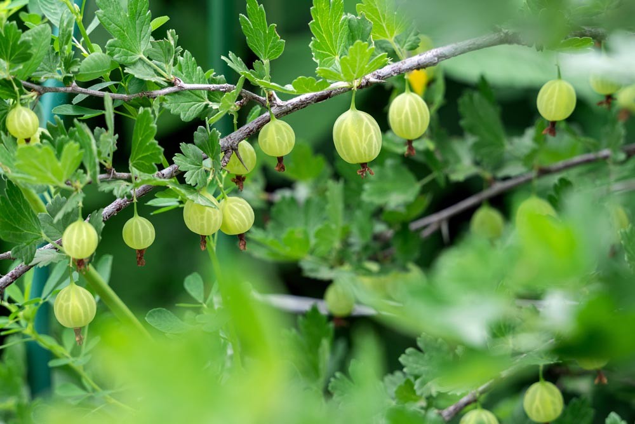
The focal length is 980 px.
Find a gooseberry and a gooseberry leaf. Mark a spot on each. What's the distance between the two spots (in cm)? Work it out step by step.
Gooseberry: at (357, 138), depth: about 27.9 cm
Gooseberry leaf: at (483, 128), depth: about 42.2 cm
Difference across the image: about 6.2 cm
Depth difference = 42.2 - 27.9 = 14.3 cm
Total distance = sqrt(difference across the image^2 + depth difference^2) = sqrt(6.2^2 + 14.3^2) = 15.6 cm
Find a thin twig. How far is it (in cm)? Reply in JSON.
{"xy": [144, 94], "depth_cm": 27.9}
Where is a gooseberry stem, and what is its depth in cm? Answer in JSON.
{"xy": [113, 301], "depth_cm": 32.4}
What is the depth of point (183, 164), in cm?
27.0
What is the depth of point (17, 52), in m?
0.259
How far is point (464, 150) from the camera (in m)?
0.448
